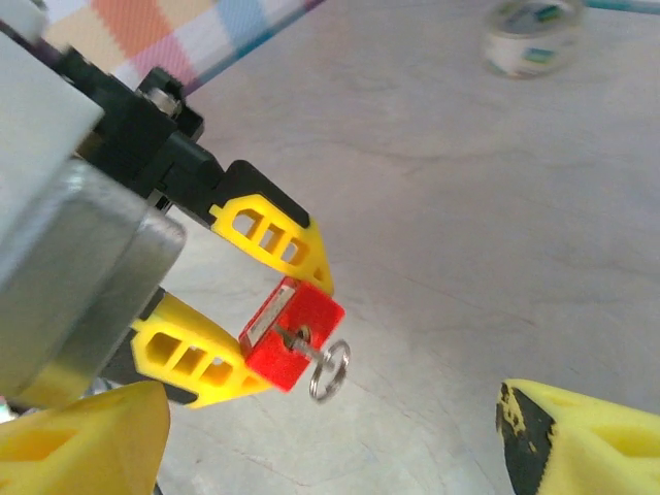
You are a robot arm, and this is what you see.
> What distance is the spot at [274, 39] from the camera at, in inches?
28.1 in
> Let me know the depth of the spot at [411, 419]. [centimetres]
28.1 cm
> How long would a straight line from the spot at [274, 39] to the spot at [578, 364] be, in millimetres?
681 mm
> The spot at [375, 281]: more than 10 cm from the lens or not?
yes
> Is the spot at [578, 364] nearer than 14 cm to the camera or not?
no
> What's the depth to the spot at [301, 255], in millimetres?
160 mm
